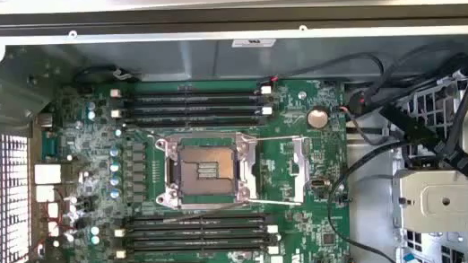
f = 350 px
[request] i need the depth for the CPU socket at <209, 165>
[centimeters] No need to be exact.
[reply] I'd estimate 36 cm.
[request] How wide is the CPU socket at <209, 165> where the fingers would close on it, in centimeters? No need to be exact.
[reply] I'd estimate 9 cm.
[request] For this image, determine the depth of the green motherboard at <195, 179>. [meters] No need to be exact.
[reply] The depth is 0.36 m.
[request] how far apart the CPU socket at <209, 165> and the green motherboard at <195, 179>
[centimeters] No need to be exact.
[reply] Roughly 2 cm in a straight line.
